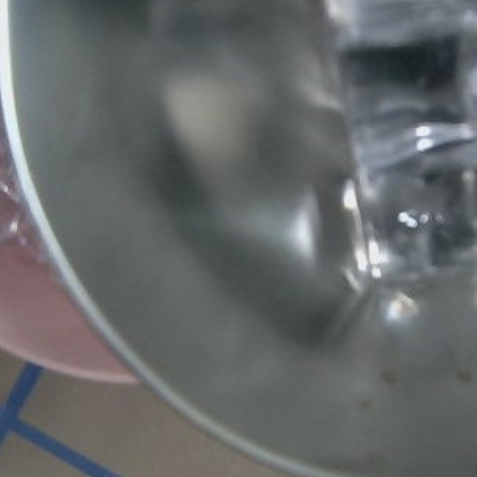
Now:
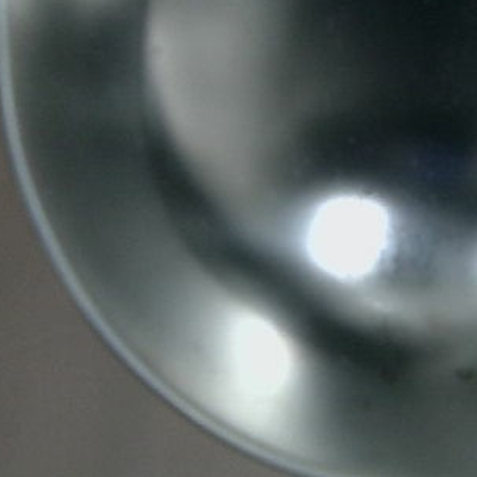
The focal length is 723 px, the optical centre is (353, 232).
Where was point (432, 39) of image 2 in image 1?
out of view
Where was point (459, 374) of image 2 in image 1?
moved
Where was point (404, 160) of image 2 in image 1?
out of view
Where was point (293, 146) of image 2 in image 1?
out of view
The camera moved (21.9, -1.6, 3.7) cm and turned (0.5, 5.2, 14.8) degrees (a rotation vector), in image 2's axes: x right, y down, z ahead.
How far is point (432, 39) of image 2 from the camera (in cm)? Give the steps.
Match in image 1: out of view, so can't triangulate
Estimated depth ≈ 13.0 cm
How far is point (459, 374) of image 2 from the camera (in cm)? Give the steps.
Match in image 1: it moved, so can't triangulate
Estimated depth ≈ 11.9 cm
